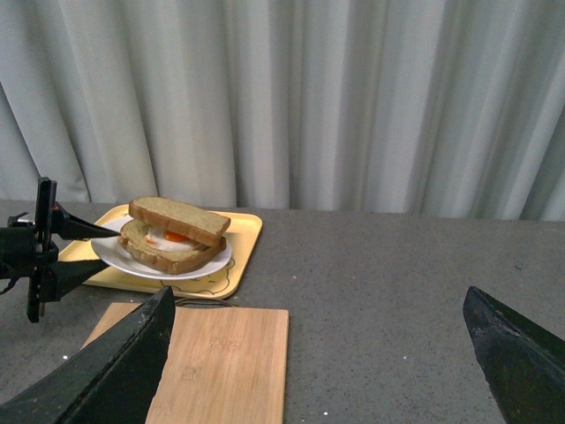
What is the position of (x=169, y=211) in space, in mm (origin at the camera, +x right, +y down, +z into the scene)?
(-173, -7, 535)

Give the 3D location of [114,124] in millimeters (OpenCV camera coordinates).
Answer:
(-306, -166, 635)

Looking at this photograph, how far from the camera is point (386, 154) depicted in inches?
26.59

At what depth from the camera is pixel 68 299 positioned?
497 millimetres

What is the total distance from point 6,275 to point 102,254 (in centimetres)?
12.1

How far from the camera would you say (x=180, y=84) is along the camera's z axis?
597mm

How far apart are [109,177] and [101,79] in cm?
19.4

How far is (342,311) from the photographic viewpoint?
0.474 meters

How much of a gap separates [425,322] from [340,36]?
0.455 metres

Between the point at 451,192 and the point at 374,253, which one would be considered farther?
the point at 451,192

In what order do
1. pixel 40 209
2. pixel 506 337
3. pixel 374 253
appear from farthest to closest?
pixel 374 253
pixel 40 209
pixel 506 337

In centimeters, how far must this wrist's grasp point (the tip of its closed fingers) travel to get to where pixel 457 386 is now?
36.9

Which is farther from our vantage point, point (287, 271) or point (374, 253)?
point (374, 253)

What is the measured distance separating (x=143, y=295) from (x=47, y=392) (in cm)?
47.6

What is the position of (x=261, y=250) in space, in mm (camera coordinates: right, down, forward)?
(-36, 58, 603)

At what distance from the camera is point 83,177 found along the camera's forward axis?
734 millimetres

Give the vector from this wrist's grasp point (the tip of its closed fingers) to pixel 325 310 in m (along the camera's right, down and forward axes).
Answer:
(0.049, 0.105, 0.375)

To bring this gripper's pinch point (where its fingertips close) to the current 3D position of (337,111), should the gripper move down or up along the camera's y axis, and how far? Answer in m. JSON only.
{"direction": "up", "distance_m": 0.209}

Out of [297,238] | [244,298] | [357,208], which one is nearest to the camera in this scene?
[244,298]

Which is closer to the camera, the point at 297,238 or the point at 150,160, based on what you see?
the point at 297,238

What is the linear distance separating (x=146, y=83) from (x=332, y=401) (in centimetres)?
58.5

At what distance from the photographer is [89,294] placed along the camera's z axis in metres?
0.504

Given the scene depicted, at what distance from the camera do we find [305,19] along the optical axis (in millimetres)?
580

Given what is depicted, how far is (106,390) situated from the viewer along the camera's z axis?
0.068 m

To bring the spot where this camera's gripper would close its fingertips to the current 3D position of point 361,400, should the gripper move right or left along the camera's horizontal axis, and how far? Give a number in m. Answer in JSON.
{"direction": "right", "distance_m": 0.074}

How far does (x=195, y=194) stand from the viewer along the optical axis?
0.717 meters

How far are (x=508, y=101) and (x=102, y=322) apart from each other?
73.2 cm
